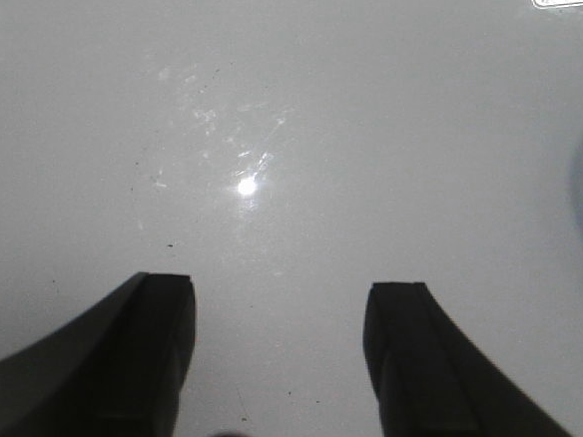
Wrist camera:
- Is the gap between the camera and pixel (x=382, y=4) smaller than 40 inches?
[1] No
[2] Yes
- [2]
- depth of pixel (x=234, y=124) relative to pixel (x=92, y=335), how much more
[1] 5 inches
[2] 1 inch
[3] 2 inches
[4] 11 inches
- [4]
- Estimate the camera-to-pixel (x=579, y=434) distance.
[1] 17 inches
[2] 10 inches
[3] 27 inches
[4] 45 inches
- [2]
